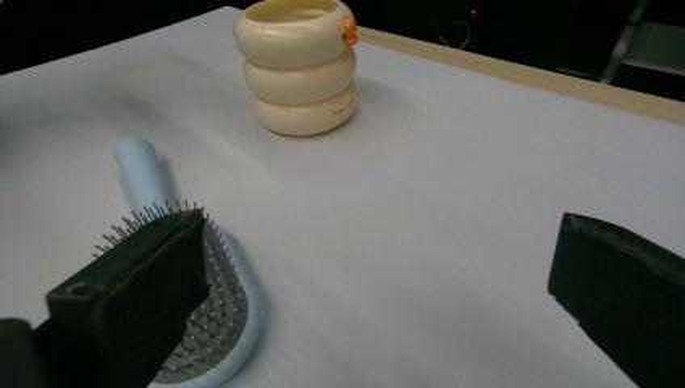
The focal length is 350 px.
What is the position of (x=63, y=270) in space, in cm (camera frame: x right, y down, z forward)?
(-18.8, 5.2, 23.5)

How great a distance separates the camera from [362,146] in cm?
31.1

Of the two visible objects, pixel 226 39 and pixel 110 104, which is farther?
pixel 226 39

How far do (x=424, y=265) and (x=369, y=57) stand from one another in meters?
0.321

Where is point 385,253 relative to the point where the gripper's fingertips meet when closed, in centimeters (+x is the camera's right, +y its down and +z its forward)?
(1.9, 3.1, 11.2)

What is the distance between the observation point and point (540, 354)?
0.172 m

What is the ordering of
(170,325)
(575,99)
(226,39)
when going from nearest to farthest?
(170,325) → (575,99) → (226,39)

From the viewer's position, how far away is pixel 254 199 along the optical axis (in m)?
0.271

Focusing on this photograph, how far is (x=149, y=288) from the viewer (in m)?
0.062

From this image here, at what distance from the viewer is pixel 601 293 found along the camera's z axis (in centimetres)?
7.2

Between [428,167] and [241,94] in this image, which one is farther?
[241,94]

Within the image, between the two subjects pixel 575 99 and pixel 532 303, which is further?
pixel 575 99

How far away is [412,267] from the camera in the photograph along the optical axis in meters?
0.215

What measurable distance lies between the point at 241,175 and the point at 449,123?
0.194 metres

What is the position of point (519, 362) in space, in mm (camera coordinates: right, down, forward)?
(87, 83, 170)

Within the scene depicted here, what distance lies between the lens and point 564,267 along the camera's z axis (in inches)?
3.16

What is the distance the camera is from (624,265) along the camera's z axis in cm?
6.7

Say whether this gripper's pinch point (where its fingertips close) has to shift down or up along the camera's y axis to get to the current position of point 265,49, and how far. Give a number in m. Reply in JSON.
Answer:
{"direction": "up", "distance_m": 0.118}

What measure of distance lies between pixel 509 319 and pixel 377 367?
2.98 inches

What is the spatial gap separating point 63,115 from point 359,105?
0.337 metres

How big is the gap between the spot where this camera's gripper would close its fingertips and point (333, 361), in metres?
0.104

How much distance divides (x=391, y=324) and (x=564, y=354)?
85mm

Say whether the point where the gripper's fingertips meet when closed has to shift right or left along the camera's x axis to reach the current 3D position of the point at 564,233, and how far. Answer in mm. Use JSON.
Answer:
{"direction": "right", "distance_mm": 42}

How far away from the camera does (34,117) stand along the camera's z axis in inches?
15.65

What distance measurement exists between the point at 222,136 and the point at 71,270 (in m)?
0.164

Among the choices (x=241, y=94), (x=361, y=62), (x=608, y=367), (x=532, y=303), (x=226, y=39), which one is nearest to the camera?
(x=608, y=367)

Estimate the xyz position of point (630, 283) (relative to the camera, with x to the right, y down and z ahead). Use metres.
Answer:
(0.055, 0.017, 0.066)
